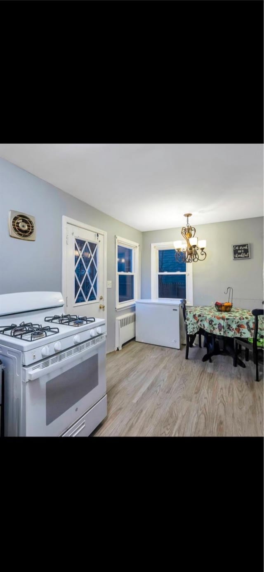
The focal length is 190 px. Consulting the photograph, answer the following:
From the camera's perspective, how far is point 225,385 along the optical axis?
2.14m

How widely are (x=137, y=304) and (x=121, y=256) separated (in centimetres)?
93

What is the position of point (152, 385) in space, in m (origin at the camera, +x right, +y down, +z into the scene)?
(0.23, 1.11, 2.15)

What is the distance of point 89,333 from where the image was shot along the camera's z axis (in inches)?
54.9

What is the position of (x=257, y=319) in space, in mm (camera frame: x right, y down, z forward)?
(1451, 391, 2219)

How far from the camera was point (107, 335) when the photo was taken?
3.03 metres

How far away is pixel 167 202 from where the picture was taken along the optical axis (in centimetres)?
247

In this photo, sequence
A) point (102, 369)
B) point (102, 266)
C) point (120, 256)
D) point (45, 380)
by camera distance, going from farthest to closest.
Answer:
point (120, 256) > point (102, 266) > point (102, 369) > point (45, 380)

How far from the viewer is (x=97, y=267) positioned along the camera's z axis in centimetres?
276

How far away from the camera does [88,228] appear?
254 cm

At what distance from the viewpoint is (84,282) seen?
2514mm

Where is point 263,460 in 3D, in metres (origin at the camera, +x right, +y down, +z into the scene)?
(0.39, 0.52, 0.57)

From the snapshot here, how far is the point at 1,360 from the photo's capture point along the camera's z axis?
1.05m

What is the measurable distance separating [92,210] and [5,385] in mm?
2237

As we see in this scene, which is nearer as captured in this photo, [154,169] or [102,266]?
[154,169]

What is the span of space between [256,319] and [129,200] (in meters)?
2.08

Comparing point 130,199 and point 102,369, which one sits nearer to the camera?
point 102,369

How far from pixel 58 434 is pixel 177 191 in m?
2.37

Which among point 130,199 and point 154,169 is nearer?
point 154,169

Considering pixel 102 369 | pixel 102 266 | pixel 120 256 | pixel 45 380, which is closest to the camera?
pixel 45 380

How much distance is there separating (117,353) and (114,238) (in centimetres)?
186

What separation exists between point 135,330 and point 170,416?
81.6 inches

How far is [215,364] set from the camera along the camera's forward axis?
2.69 meters
